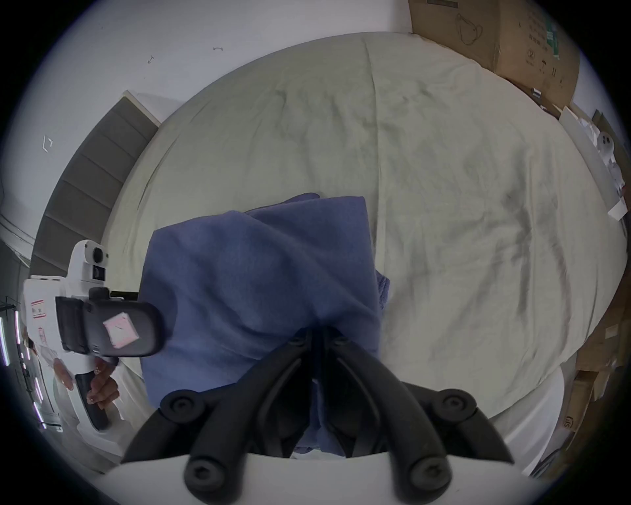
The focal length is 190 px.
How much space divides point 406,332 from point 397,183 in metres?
0.116

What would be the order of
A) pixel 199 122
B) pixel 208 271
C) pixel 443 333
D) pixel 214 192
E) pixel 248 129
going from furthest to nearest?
pixel 199 122 → pixel 248 129 → pixel 214 192 → pixel 208 271 → pixel 443 333

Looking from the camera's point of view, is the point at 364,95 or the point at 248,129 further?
the point at 248,129

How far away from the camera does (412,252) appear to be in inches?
4.80

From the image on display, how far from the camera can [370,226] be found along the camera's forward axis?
136mm

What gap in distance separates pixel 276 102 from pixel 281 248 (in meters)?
0.285

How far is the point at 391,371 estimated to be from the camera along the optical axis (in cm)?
10.3

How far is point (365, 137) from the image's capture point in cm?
16.6

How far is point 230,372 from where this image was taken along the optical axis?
11.2cm

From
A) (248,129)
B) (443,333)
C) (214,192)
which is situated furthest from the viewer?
(248,129)

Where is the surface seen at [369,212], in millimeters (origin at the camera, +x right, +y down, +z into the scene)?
(42, -31, 140)

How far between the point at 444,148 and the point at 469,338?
173mm

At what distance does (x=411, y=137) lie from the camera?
0.498 feet

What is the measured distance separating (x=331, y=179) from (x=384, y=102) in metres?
0.150

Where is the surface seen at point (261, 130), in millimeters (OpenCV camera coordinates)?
(-77, -172, 221)

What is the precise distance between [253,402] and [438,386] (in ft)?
0.405

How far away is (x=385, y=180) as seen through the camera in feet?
0.474

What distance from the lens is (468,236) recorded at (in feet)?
0.370

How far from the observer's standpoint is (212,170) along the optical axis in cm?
22.4

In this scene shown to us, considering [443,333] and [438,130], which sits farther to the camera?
[438,130]

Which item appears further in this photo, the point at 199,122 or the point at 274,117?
the point at 199,122

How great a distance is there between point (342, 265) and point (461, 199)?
4.68 inches

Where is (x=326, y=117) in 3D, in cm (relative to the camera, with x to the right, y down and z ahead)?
(1.4, -16.8, 19.2)
